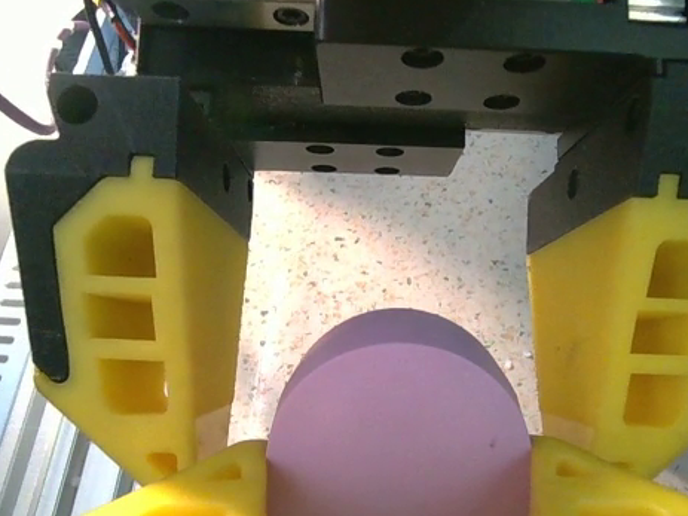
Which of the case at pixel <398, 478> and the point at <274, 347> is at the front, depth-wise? the case at pixel <398, 478>
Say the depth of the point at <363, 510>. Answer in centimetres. around 8.3 cm
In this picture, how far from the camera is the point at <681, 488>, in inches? around 9.8 in
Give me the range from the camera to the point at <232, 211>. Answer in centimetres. around 11.8 cm
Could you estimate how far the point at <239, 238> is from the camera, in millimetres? around 124 mm
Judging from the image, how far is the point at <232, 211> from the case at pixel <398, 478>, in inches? around 2.4 in
